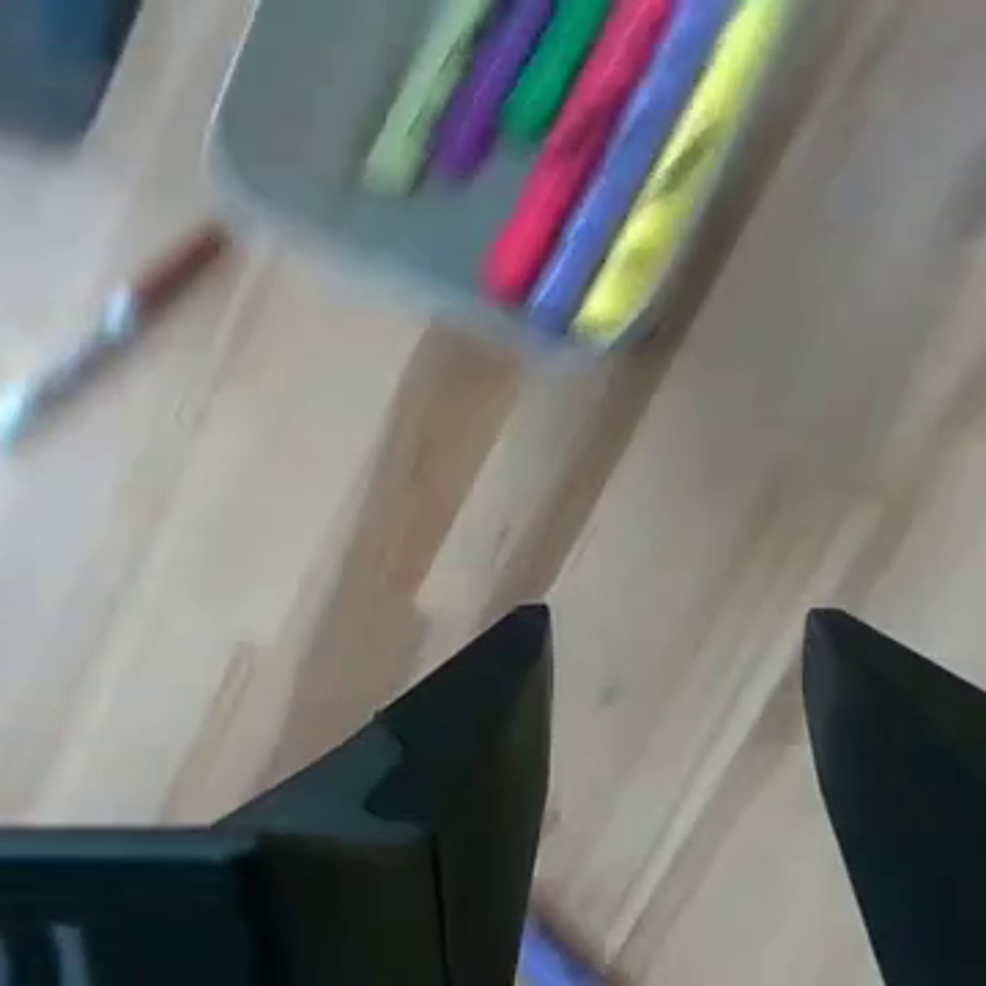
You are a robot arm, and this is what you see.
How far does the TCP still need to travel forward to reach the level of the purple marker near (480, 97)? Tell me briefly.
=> To be level with the purple marker near (480, 97), the gripper must still advance 23.4 cm.
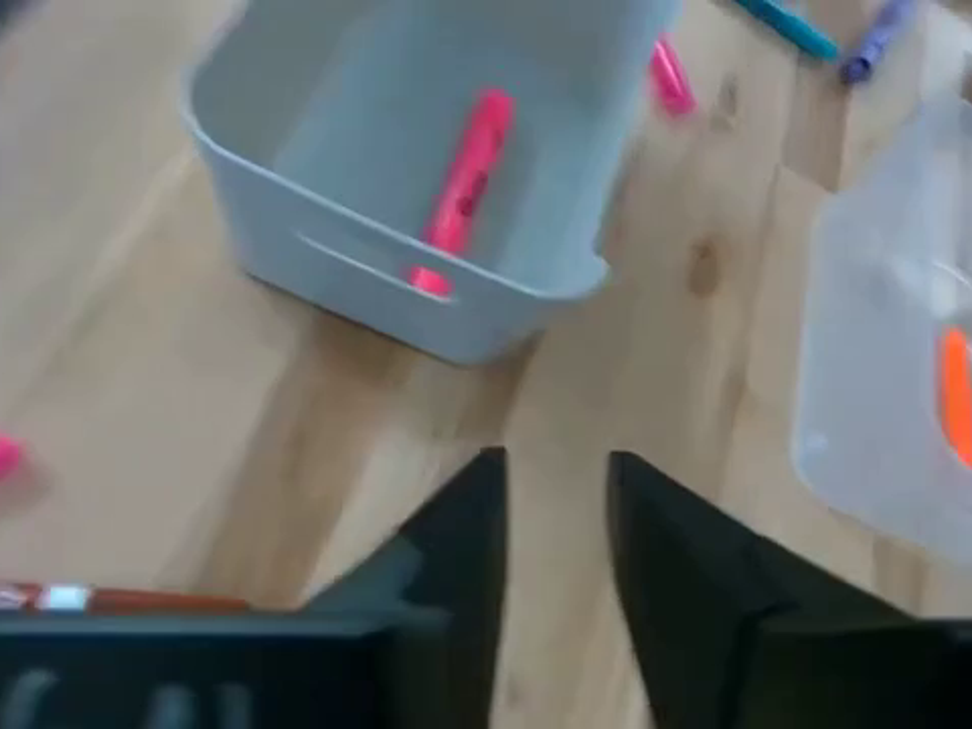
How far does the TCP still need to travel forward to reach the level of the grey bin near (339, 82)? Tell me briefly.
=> To be level with the grey bin near (339, 82), the gripper must still advance 22.6 cm.
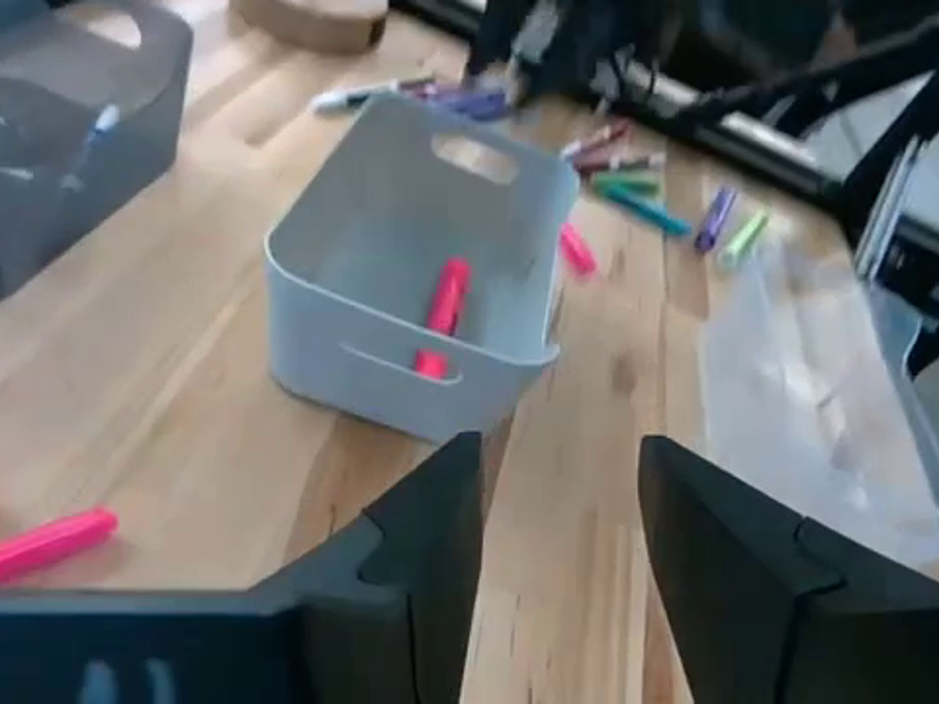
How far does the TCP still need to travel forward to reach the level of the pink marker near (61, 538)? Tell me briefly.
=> To be level with the pink marker near (61, 538), the gripper must still advance 9.8 cm.
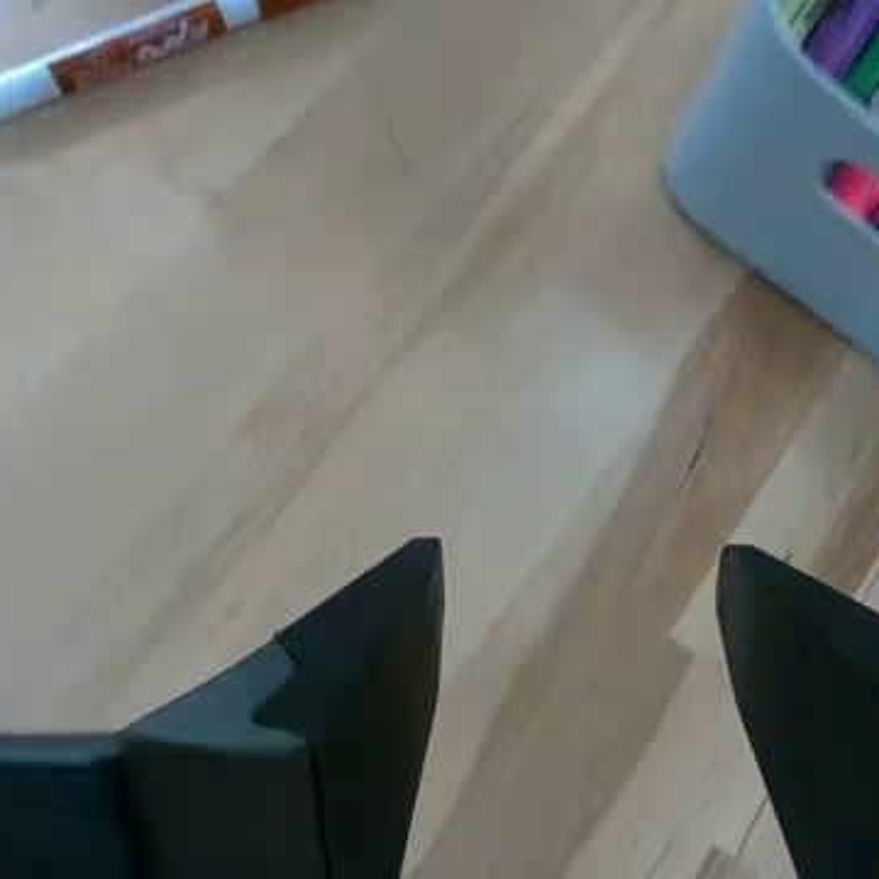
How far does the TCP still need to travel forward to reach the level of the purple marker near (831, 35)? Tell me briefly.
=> To be level with the purple marker near (831, 35), the gripper must still advance 18.3 cm.
